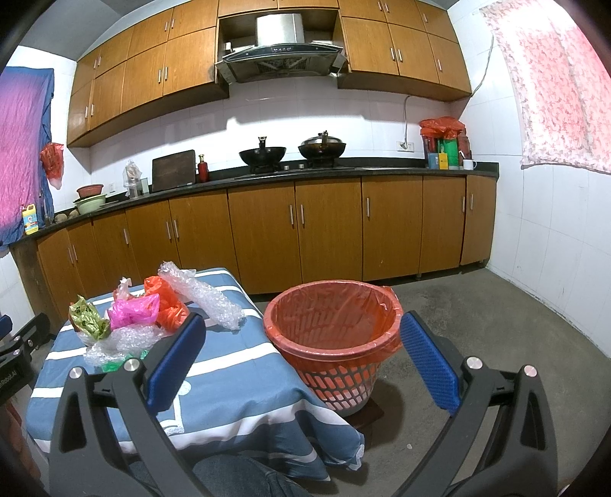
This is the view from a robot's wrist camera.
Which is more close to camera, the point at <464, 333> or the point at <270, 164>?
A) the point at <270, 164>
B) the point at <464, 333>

B

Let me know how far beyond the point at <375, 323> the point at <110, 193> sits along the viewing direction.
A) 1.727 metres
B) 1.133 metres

B

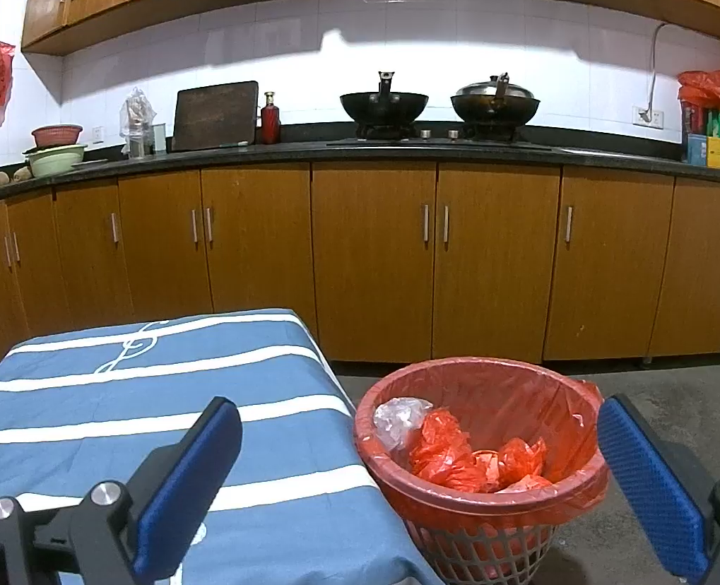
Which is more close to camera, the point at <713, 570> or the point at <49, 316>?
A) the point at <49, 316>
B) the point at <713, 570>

B

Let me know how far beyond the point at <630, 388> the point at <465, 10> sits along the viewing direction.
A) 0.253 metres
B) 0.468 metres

A

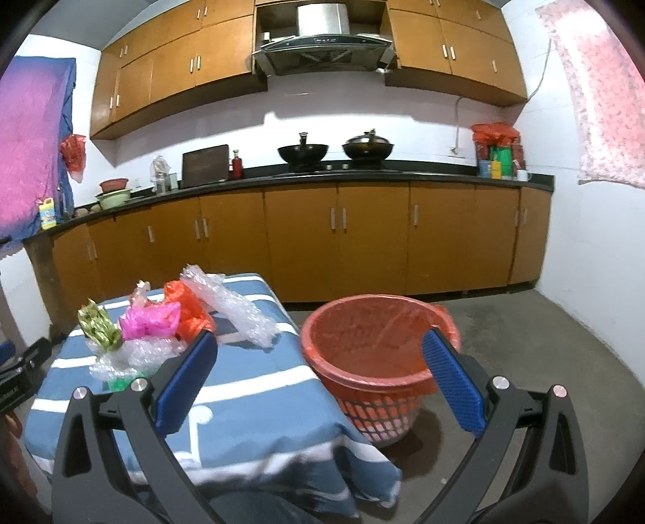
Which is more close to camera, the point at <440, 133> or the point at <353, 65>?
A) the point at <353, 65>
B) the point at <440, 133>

A

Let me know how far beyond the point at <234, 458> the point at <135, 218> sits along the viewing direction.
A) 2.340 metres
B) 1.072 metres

B

